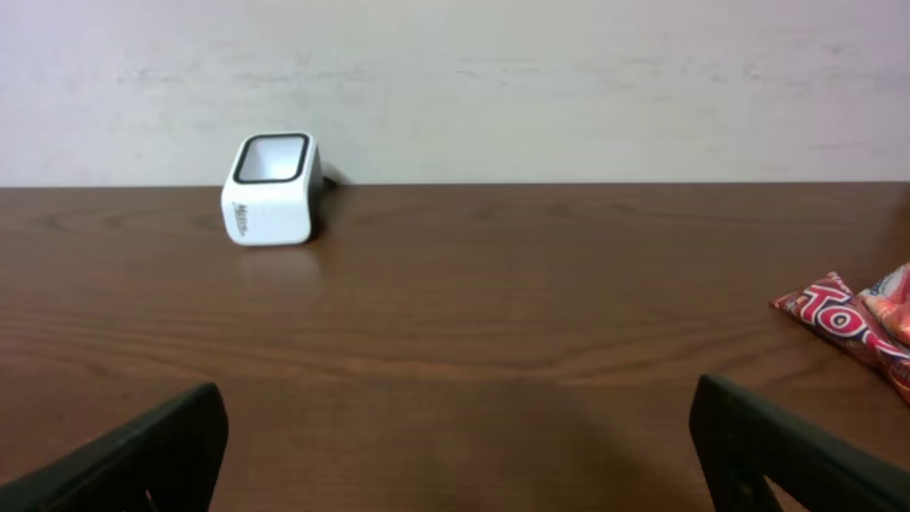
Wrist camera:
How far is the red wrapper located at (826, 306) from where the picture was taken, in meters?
0.346 meters.

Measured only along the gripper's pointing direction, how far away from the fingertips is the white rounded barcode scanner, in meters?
0.361 meters or so.

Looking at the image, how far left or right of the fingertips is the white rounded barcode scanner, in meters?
0.175 meters to the left, more or less.

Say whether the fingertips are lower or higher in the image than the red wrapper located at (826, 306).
In the image, the fingertips appear lower than the red wrapper located at (826, 306).

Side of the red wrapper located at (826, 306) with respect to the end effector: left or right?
That's right.

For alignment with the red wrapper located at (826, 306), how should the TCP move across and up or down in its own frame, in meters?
Go 0.283 meters to the right and 0.108 meters down.

